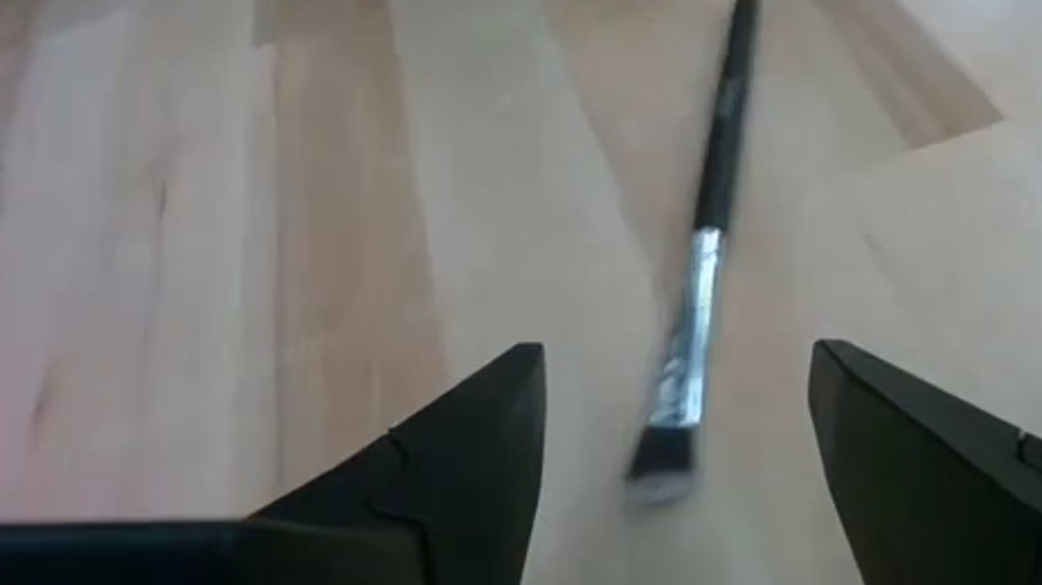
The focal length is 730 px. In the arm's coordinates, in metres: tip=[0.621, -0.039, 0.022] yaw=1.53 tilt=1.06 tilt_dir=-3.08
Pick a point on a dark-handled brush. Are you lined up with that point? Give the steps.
Dark-handled brush: pixel (660, 469)
Going straight down, the gripper lands at: (704, 439)
Error right in the picture ≈ -0.008 m
Error up in the picture ≈ -0.005 m
Picture right, in the arm's axes = (cos(yaw), sin(yaw)) = (cos(1.53), sin(1.53)) = (0.041, 0.999)
Picture up, in the arm's axes = (-sin(yaw), cos(yaw)) = (-0.999, 0.041)
Move = error right × picture right + error up × picture up = -0.008 × (0.041, 0.999) + (-0.005) × (-0.999, 0.041) = (0.005, -0.008) m
New position = tip + move = (0.621, -0.039) + (0.005, -0.008) = (0.626, -0.047) m
Distance to move = √(0.005² + (-0.008)²) = 0.009 m
Lined up (within 0.02 m)? 0.009 < 0.02, so yes
